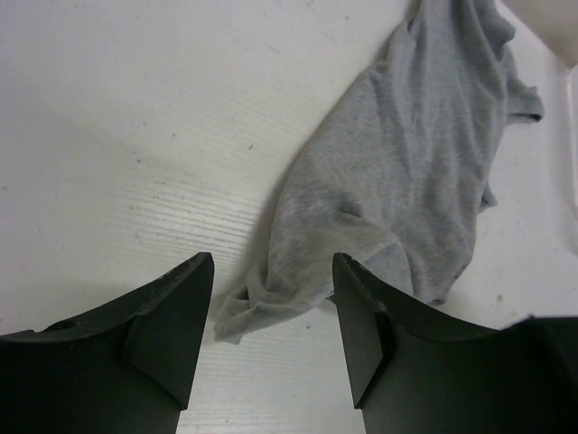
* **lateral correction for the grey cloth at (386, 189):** right
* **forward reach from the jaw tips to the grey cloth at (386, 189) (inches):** 5.6
